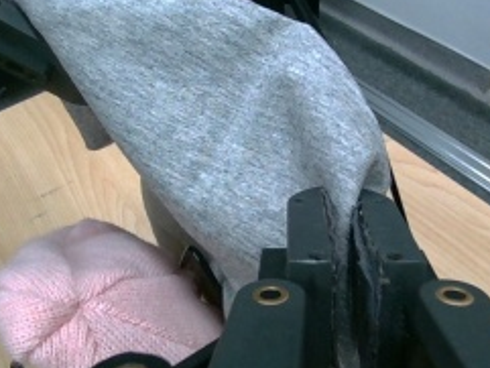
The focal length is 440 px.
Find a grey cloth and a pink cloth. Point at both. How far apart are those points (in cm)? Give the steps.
Grey cloth: pixel (218, 88), depth ≈ 11.4 cm
Pink cloth: pixel (96, 299), depth ≈ 13.0 cm
Offset in the image plane ≈ 7.0 cm
Depth offset = 13.0 − 11.4 = 1.6 cm
Distance = √(offset in the image plane² + depth offset²) = √(7.0² + 1.6²) = 7.2 cm
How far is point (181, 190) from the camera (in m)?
0.104
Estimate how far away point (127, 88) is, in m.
0.111
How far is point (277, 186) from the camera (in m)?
0.101
